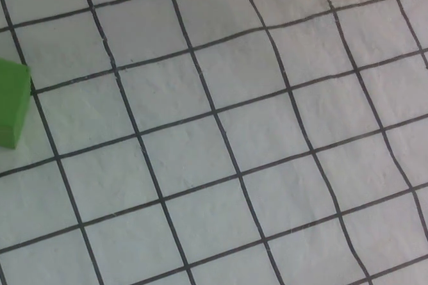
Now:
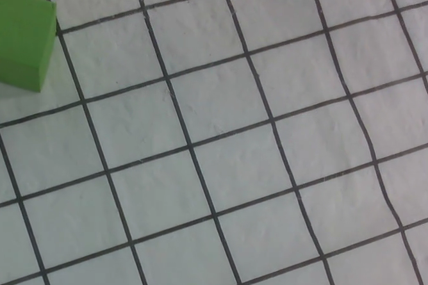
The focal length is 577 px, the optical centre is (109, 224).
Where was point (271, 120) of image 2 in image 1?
[239, 175]
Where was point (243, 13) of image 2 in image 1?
[209, 73]
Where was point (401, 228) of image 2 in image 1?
[368, 277]
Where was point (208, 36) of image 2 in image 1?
[177, 94]
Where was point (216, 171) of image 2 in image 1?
[187, 224]
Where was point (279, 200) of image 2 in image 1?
[249, 251]
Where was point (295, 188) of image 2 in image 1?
[263, 240]
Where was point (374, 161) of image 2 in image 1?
[338, 213]
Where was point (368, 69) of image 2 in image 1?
[330, 125]
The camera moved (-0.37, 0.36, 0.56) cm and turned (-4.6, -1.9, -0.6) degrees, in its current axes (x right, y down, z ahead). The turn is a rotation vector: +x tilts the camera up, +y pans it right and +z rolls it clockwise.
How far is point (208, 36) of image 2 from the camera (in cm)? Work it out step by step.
In image 1: (177, 94)
Lens distortion: small
Corrected for the turn = (177, 94) rotated by (4.6, 1.9, 0.6) degrees = (200, 44)
Parallax in x = 200 − 208 = -8 px, too small to triangulate
Depth by eye ≈ 32.7 cm
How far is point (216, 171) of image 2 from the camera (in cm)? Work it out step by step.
In image 1: (187, 224)
Lens distortion: small
Corrected for the turn = (187, 224) rotated by (4.6, 1.9, 0.6) degrees = (207, 178)
Parallax in x = 207 − 216 = -9 px, too small to triangulate
Depth by eye ≈ 31.6 cm
